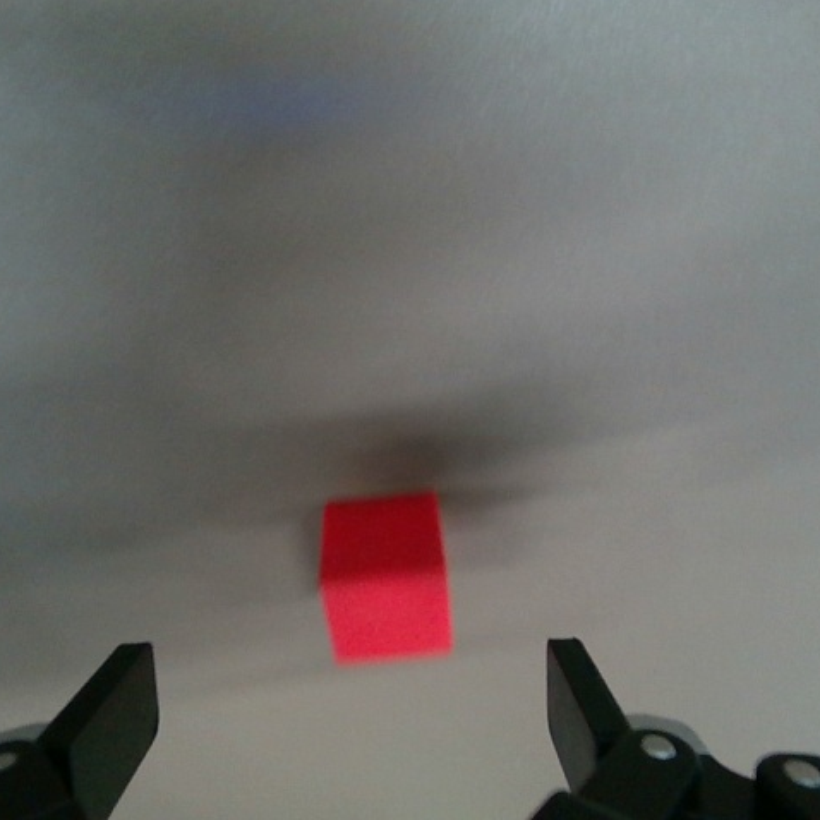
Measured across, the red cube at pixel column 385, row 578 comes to 0.033 m.
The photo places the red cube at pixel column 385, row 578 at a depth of 0.170 m.
